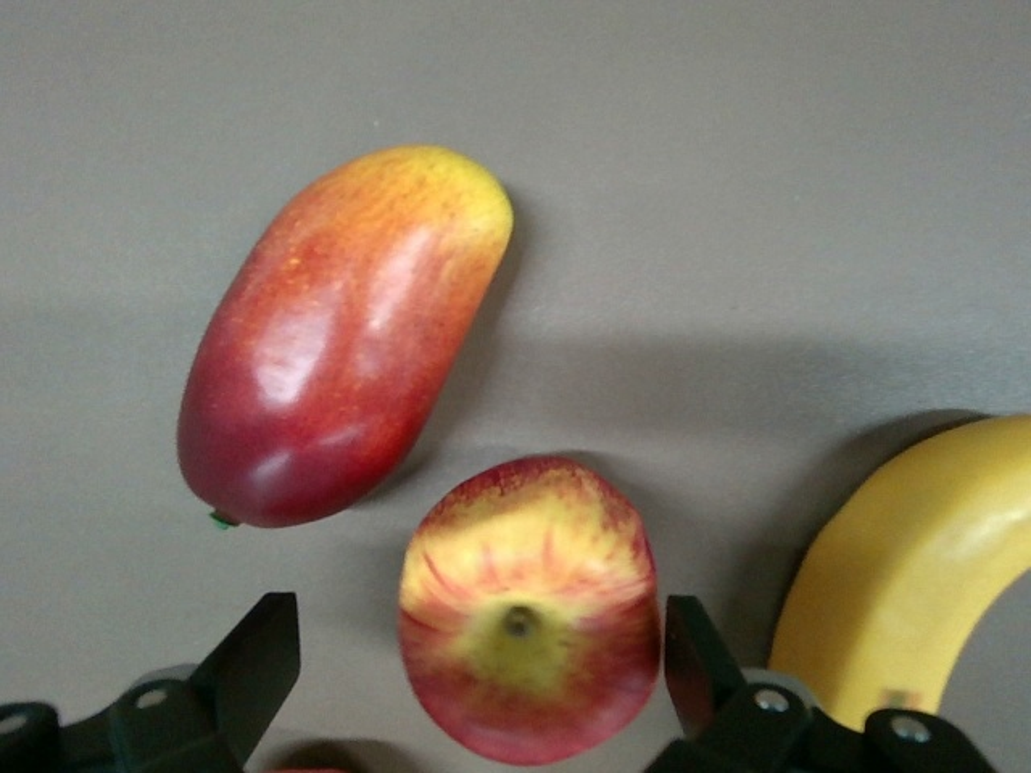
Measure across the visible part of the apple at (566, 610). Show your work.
True size ≈ 6.2 cm
Opposite edges: (400, 610), (658, 610)
Size in the image = 658 - 400 = 258 px
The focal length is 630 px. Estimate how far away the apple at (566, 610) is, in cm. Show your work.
Distance = focal length · true size / size in the image = 630 · 6.2 / 258 = 15.1 cm
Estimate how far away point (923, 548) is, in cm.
16.0
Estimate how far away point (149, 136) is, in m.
0.214
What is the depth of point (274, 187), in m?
0.210
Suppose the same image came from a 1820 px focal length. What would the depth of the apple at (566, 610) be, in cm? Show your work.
Distance = focal length · true size / size in the image = 1820 · 6.2 / 258 = 43.7 cm
